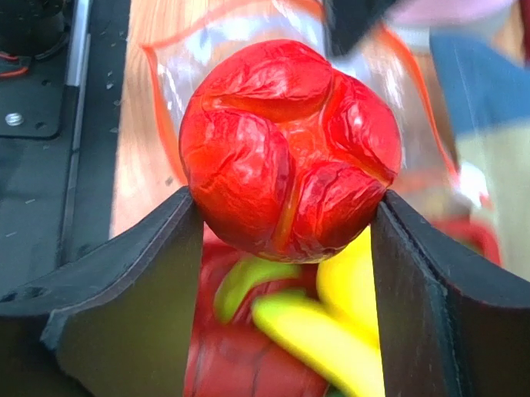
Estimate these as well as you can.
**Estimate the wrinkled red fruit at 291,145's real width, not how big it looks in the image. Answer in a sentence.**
Width-wise, the wrinkled red fruit at 291,145 comes in at 5.9 cm.

